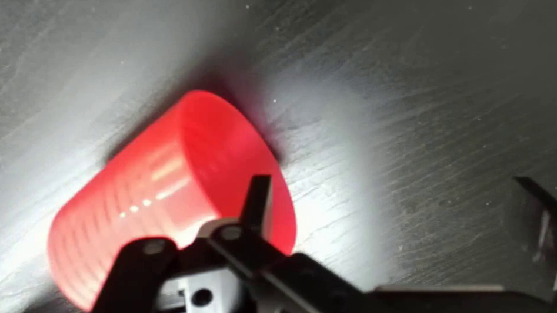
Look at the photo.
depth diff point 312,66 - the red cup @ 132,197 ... 30 millimeters
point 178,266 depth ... 110 millimeters
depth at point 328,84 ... 206 millimeters
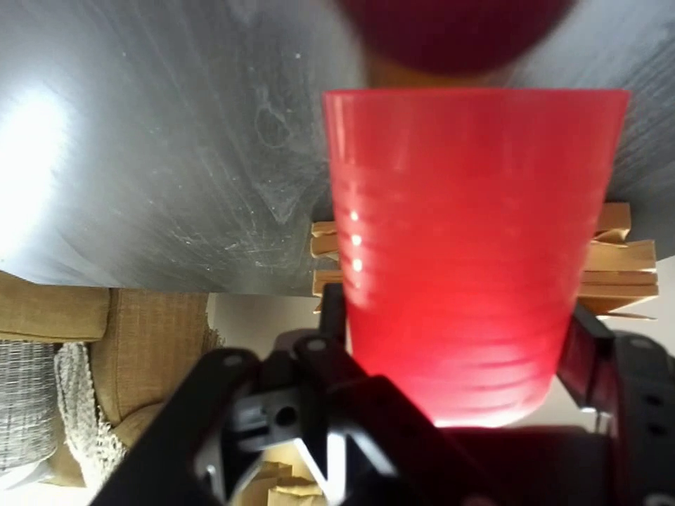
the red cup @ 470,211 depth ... 106 millimeters
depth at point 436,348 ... 124 millimeters
